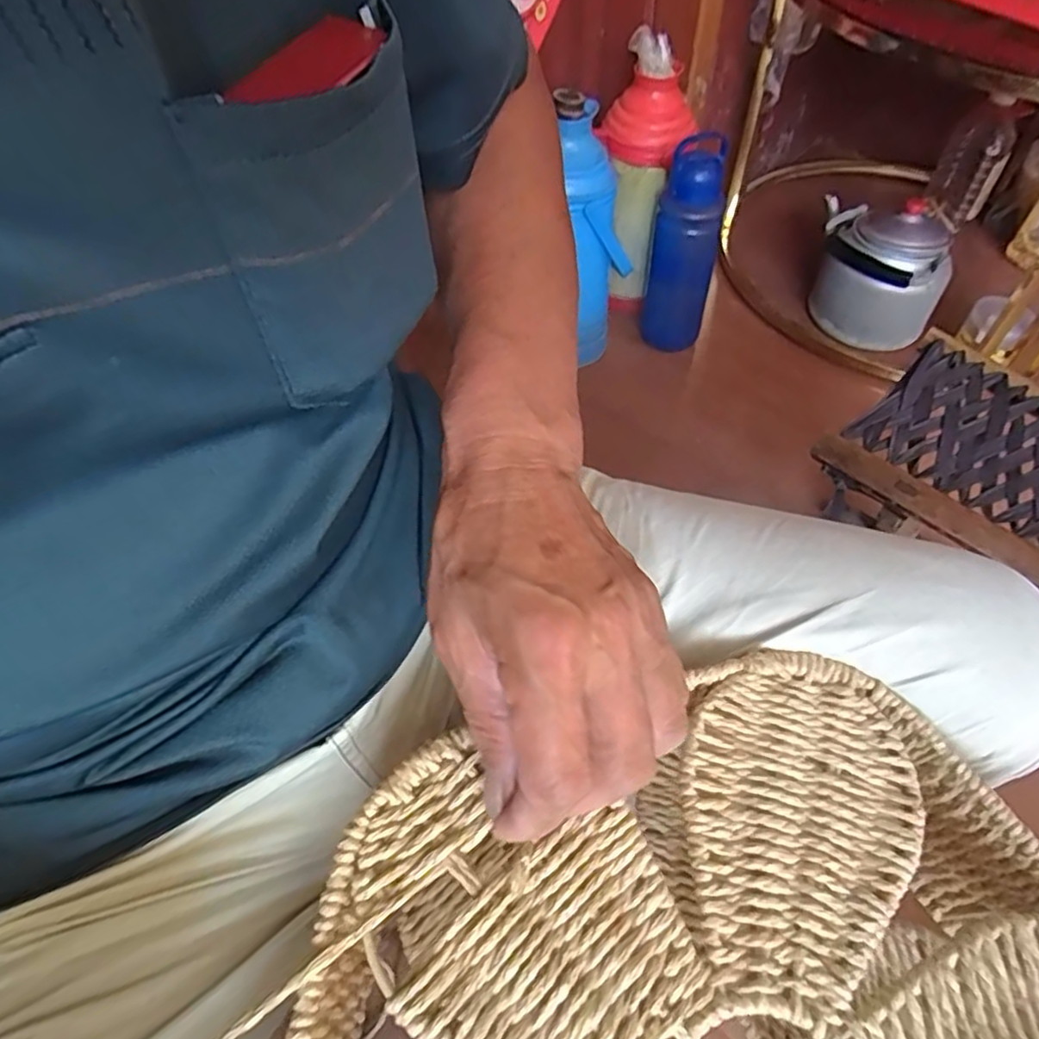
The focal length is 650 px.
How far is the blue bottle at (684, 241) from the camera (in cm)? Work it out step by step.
Opposite edges: (702, 131), (668, 352)
Physical size ≈ 36.5 cm
Size in the image = √((702 − 668)² + (352 − 131)²) = 224 px
Distance = focal length × physical size / size in the image = 650 × 36.5 / 224 = 105.9 cm
